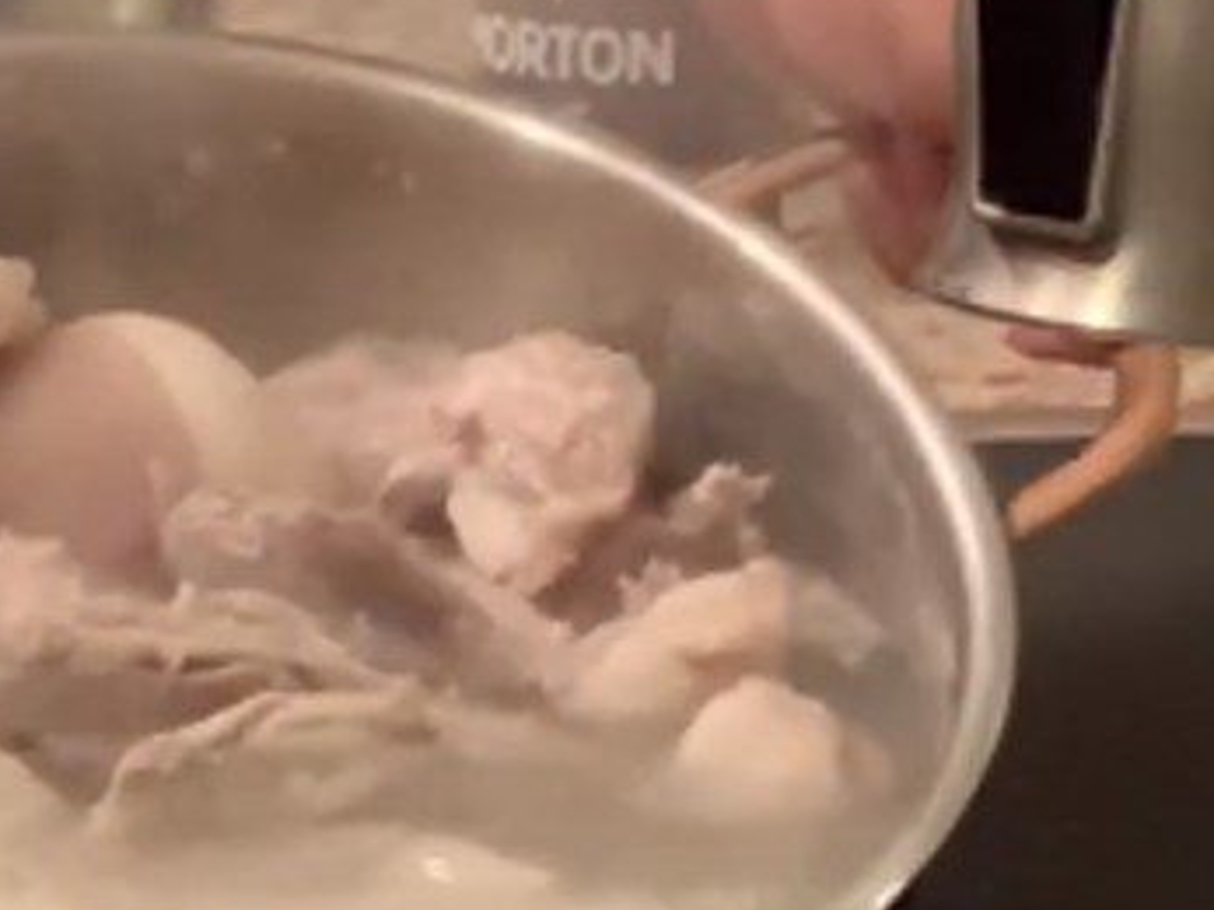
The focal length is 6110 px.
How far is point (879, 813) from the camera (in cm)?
79.6
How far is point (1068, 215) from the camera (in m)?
0.731
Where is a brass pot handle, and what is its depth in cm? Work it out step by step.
Location: (1124, 362)
Edge pixels: (746, 159), (1145, 467)
Size in pixels = √((1145 − 746)² + (467 − 159)²) = 504 px
True size ≈ 7.2 cm
Depth = focal length × true size / size in pixels = 6110 × 7.2 / 504 = 87.3 cm
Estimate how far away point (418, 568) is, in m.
0.835
